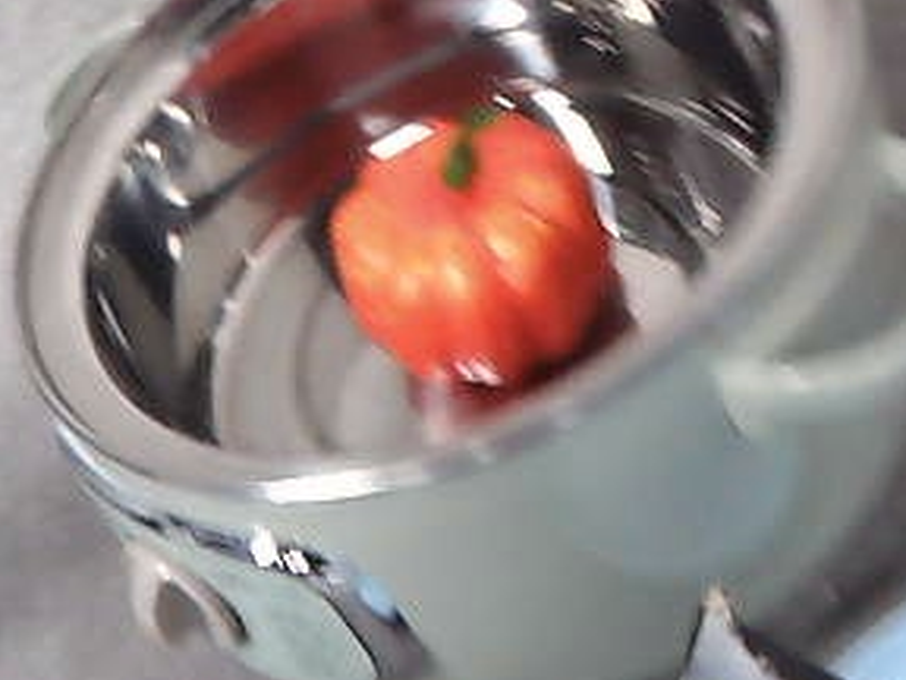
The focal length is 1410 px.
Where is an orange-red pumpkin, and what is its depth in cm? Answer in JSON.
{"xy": [470, 253], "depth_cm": 38.5}
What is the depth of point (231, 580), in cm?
35.4
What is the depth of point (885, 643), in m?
0.354
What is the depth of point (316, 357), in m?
0.477
